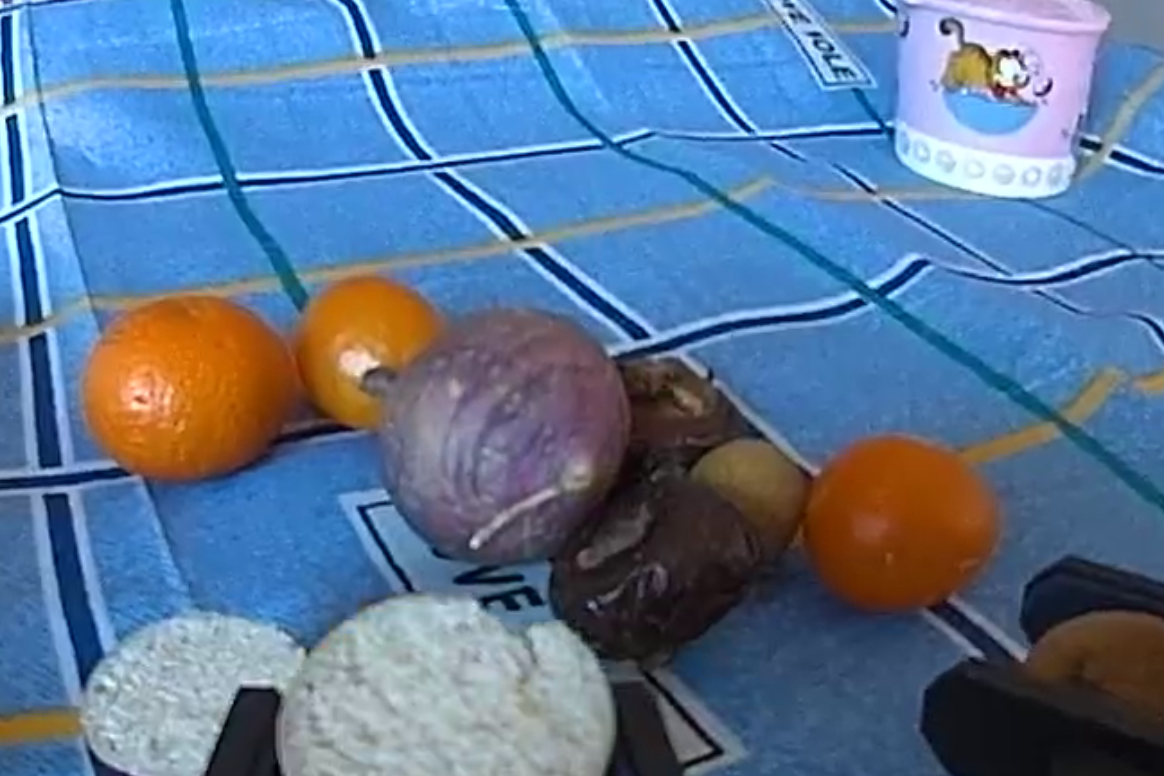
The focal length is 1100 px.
**Question:** To move the pink cartoon tub at [990, 85] closer to the middle of the picture, which way would it have to go, left or right?
**Answer:** left

**Question:** After turning this image 90 degrees to the left, is the pink cartoon tub at [990, 85] in the top or bottom half?
**Answer:** top

